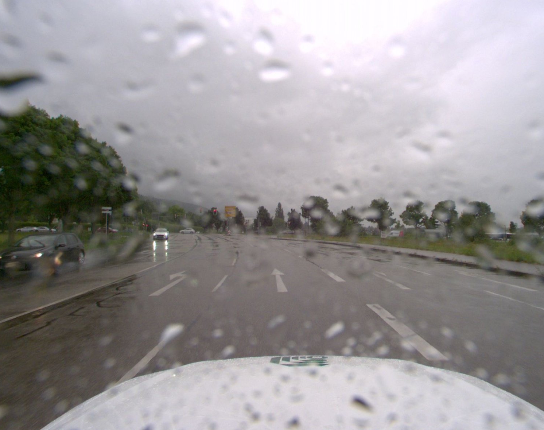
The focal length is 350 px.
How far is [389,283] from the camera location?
9.78 metres

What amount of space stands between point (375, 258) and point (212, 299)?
41.4ft

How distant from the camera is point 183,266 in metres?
15.4

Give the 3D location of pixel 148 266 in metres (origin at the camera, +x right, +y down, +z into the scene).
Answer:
(-5.23, 2.21, 15.56)

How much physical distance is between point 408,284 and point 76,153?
1359 inches

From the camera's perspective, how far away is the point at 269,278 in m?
11.2

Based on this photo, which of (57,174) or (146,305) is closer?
(146,305)

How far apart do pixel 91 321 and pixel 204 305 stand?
2.04m

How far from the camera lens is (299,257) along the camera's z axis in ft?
61.7

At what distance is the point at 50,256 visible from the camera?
14.4 m

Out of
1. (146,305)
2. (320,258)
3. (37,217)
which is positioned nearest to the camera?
(146,305)

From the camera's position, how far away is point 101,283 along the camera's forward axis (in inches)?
439

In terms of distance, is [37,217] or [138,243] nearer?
[138,243]

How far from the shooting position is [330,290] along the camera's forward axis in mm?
8711

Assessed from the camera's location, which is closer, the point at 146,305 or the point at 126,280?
the point at 146,305

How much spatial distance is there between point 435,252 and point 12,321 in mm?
20775

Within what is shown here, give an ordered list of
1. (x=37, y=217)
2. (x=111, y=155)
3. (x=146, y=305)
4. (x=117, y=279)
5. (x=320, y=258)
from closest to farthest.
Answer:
1. (x=146, y=305)
2. (x=117, y=279)
3. (x=320, y=258)
4. (x=111, y=155)
5. (x=37, y=217)

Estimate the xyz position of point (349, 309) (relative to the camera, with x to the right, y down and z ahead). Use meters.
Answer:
(1.53, 1.81, 6.74)

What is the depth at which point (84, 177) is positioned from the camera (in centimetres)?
3405

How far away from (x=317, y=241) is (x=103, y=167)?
25.9m

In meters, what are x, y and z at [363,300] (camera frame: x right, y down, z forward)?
(1.99, 1.82, 7.48)

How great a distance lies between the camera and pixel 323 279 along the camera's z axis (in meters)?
10.8

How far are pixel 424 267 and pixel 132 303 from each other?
11.4m
